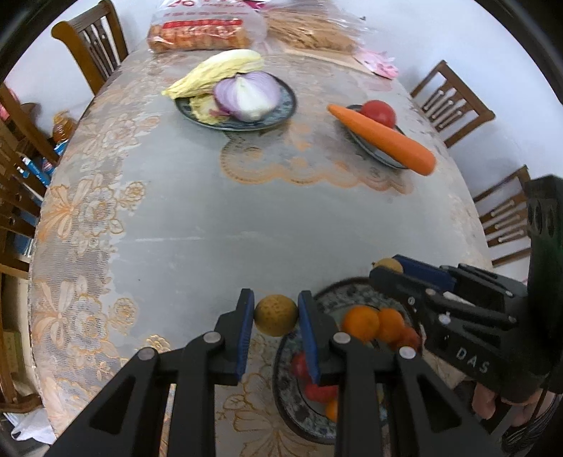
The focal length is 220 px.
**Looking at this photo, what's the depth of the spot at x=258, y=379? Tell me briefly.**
The spot at x=258, y=379 sits about 6.3 inches away.

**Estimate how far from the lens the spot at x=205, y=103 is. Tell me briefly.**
Somewhere near 9.3 inches.

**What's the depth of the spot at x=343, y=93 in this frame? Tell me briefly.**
Maybe 14.8 inches.

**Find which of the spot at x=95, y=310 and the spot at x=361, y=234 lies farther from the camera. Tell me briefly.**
The spot at x=361, y=234, by depth.

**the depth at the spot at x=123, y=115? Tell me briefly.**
I'd estimate 9.0 inches.

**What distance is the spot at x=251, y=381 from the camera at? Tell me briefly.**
Roughly 6.2 inches.

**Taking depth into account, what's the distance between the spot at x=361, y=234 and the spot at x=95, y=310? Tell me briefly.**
It's about 11.7 inches.

